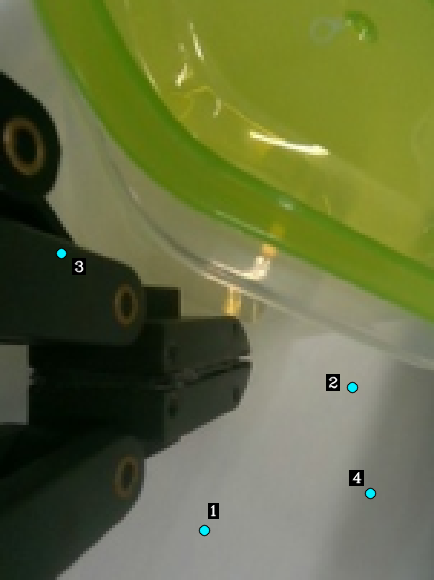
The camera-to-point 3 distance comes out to 61 millimetres.
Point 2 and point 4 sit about 28 millimetres from each other.
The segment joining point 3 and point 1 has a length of 77 millimetres.
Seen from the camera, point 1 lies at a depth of 109 millimetres.
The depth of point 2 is 136 millimetres.
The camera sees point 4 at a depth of 128 millimetres.
